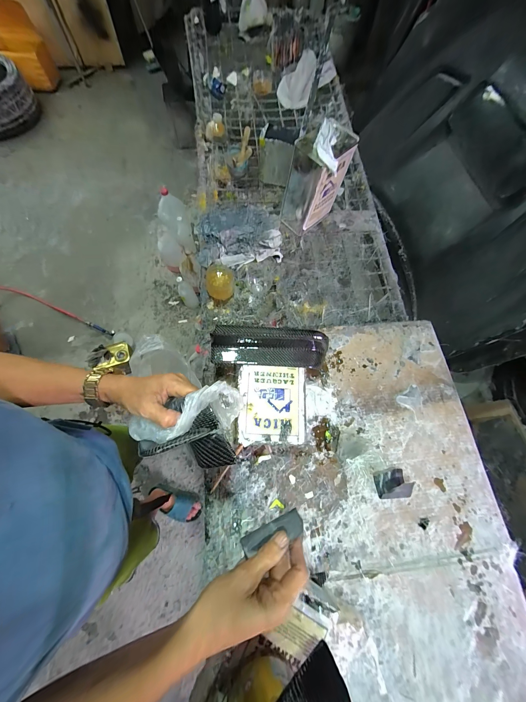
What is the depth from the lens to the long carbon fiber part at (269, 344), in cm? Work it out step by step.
Edges: (210, 344), (327, 349)
True span across the line of sight ≈ 26.1 cm
Apparent span = sqrt((327 - 210)^2 + (349 - 344)^2) = 117 px
Focal length ≈ 260 px
Depth = focal length * true span / apparent span = 260 * 26.1 / 117 = 58.0 cm
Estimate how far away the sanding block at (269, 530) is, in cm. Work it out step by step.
Edges: (242, 551), (302, 519)
True span across the line of sight ≈ 7.8 cm
Apparent span = sqrt((302 - 242)^2 + (551 - 519)^2) = 68 px
Depth = focal length * true span / apparent span = 260 * 7.8 / 68 = 29.8 cm
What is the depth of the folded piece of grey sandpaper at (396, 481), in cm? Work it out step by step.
Edges: (374, 483), (414, 483)
True span across the line of sight ≈ 9.3 cm
Apparent span = 414 - 374 = 40 px
Depth = focal length * true span / apparent span = 260 * 9.3 / 40 = 60.5 cm
